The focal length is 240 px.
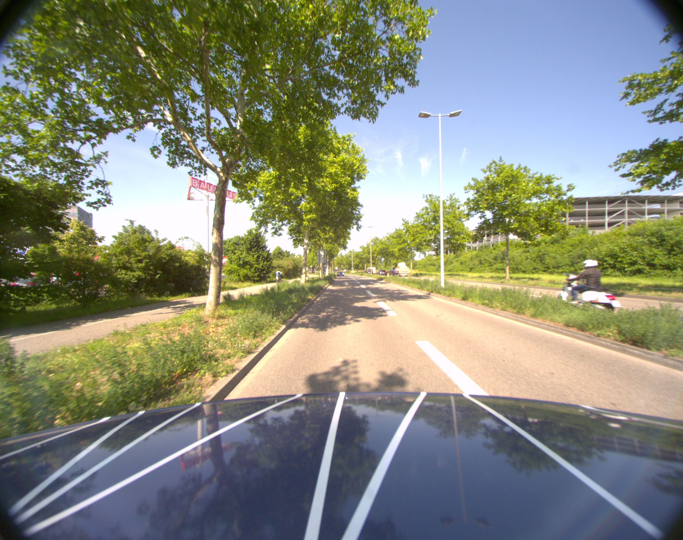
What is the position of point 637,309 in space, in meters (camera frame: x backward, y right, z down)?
(-6.15, 7.54, 0.95)

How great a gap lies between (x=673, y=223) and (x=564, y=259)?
806 centimetres

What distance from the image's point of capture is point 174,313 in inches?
376

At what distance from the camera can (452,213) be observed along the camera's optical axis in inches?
1346

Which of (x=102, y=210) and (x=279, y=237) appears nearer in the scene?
(x=102, y=210)

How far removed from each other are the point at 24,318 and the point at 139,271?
5026mm

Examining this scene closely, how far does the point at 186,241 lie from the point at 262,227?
584cm

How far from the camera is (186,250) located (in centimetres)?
1719

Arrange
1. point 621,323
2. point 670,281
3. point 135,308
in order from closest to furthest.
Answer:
1. point 621,323
2. point 135,308
3. point 670,281

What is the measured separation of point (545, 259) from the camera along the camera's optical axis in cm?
3161

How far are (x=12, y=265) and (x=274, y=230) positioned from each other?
1708 centimetres

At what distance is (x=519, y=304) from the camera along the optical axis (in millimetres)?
6993

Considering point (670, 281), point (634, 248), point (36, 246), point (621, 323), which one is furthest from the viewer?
point (634, 248)

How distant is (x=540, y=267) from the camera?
30.6 m

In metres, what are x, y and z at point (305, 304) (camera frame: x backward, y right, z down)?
(-10.03, -1.56, 1.31)

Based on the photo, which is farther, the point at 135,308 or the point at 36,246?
the point at 135,308

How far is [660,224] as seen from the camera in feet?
73.5

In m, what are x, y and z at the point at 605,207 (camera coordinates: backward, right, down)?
(-70.20, 76.94, -19.06)

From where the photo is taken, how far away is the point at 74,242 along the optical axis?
16482 millimetres

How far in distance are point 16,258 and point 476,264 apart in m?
56.2

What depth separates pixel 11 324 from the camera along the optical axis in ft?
22.7

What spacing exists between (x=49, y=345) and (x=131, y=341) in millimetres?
2073
